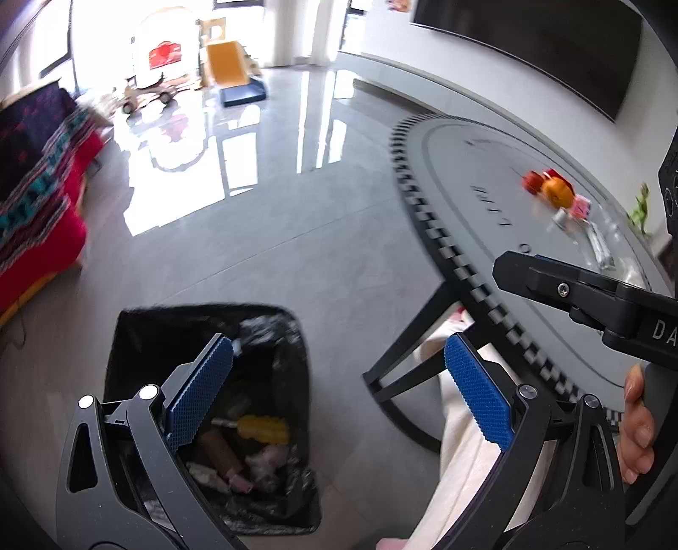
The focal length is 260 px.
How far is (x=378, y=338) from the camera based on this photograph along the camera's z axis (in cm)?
61.7

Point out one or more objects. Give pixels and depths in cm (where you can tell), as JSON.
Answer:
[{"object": "pink wrapper", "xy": [581, 207]}, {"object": "black bag", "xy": [203, 338]}, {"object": "round grey table", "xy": [474, 203], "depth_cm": 28.6}, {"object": "yellow slide", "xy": [226, 63], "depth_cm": 156.4}, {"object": "black table leg", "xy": [406, 346], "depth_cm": 35.3}]

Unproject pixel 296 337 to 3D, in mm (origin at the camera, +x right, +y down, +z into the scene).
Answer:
(-60, 91, 346)

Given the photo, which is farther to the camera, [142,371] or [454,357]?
[142,371]

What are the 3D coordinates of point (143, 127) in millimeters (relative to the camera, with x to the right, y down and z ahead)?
(-1436, -1039, 1276)

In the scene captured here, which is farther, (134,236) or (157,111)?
(157,111)

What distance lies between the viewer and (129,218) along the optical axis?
0.741 m

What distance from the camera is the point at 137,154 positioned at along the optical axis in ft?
3.403

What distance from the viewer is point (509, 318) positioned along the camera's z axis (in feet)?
0.616

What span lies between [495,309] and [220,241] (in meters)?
0.742

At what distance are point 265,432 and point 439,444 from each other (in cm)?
37.3

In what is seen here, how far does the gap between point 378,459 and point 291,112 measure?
1.798m

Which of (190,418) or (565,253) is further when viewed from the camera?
(565,253)

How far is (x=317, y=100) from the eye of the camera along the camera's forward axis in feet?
5.471

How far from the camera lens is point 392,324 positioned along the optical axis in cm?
64.4

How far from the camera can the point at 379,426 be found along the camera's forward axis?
0.487 metres

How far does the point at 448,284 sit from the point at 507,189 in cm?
24.2

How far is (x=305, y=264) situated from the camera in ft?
2.370
